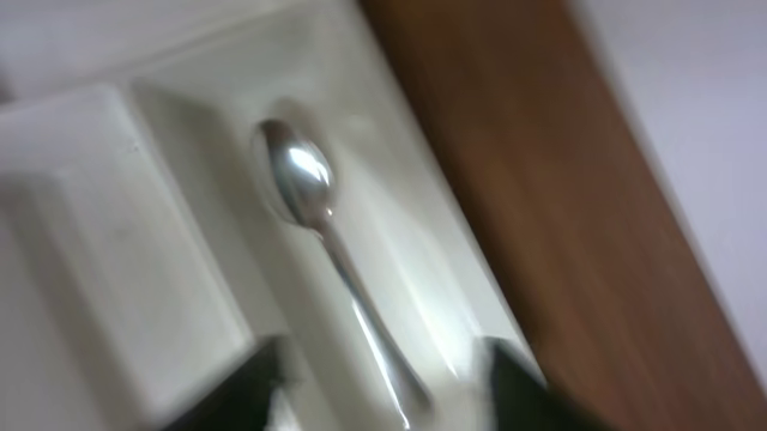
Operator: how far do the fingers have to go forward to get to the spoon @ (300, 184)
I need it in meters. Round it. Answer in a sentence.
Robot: The spoon @ (300, 184) lies ahead of the gripper tips, along the gripper axis, by 0.12 metres.
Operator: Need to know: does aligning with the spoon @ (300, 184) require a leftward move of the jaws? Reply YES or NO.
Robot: YES
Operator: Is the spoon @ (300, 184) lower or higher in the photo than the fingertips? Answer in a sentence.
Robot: The spoon @ (300, 184) is higher in the photo.
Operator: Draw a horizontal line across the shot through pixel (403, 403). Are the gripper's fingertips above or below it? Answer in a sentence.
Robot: In the shot, the gripper's fingertips are above pixel (403, 403).
